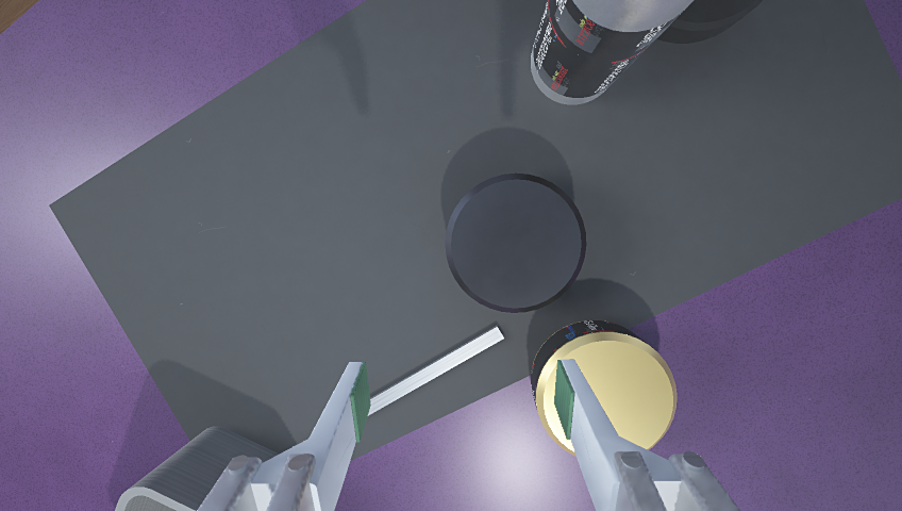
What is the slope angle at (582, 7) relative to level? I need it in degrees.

approximately 89°

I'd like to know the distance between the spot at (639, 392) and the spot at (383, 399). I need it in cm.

approximately 17.2 centimetres

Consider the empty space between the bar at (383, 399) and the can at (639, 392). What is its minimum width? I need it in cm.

approximately 2.5 centimetres

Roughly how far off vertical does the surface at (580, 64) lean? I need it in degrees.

approximately 0°

